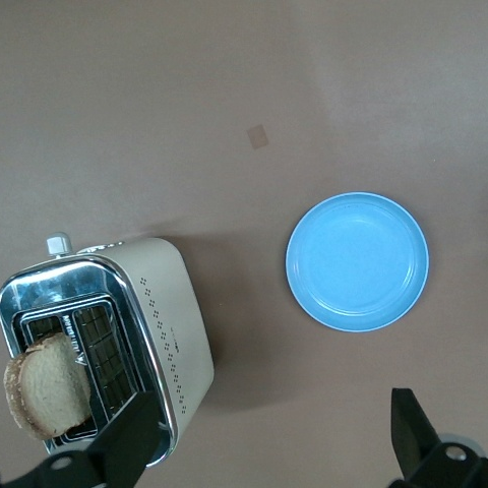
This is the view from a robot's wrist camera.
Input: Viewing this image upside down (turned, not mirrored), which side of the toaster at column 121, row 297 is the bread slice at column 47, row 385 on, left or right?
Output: right
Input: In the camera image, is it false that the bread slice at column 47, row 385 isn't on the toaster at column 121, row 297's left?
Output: yes
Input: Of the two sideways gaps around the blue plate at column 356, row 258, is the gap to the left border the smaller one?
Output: no
